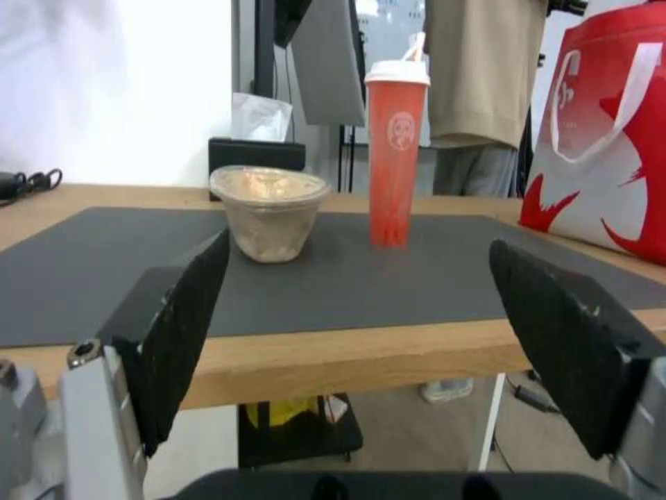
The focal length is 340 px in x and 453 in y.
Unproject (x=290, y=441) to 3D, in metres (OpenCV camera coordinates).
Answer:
(-0.144, 0.493, 1.150)

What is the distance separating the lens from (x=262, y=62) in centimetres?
93.5

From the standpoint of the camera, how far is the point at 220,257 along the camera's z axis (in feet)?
0.393

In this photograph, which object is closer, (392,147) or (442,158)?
(392,147)

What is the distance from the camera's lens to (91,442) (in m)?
0.059

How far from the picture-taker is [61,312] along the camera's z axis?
0.276 meters

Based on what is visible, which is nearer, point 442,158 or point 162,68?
point 162,68

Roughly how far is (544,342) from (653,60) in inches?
21.82

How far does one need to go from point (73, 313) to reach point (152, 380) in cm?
26.1

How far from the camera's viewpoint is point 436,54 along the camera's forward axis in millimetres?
1313

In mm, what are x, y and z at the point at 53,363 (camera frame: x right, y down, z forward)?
(-189, 58, 225)

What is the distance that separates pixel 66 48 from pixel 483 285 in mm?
893

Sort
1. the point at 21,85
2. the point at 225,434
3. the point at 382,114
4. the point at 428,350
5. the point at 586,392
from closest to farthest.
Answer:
the point at 586,392, the point at 428,350, the point at 382,114, the point at 21,85, the point at 225,434

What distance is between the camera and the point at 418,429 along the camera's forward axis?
137.3 cm

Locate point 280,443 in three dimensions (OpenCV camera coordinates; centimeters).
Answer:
(-17.6, 49.5, 114.2)

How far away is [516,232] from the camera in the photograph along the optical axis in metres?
0.620

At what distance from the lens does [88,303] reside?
0.290m

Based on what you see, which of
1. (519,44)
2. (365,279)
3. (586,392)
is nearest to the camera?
(586,392)

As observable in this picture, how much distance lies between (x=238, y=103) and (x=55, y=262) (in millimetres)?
436

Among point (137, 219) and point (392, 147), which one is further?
point (137, 219)

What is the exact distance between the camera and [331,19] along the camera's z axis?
5.610ft

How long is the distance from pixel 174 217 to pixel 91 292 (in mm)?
254

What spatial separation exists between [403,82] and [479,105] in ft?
2.792
